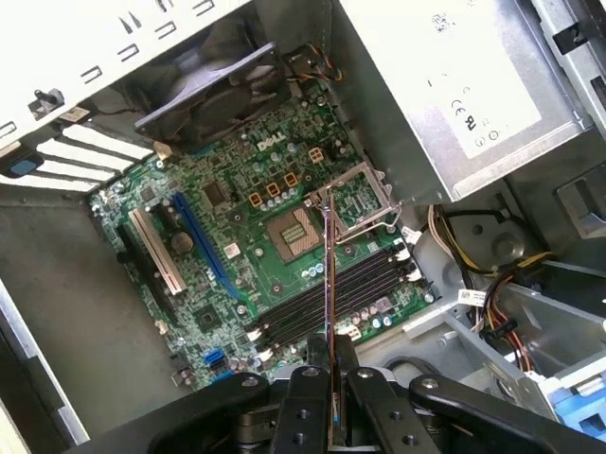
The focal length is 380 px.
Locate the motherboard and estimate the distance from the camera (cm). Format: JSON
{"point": [238, 218], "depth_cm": 35}

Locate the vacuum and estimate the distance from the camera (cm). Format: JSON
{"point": null, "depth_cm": null}

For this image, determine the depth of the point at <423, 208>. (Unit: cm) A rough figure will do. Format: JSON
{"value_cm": 35}

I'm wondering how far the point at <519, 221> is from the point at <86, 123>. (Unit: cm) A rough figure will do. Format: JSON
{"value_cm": 36}

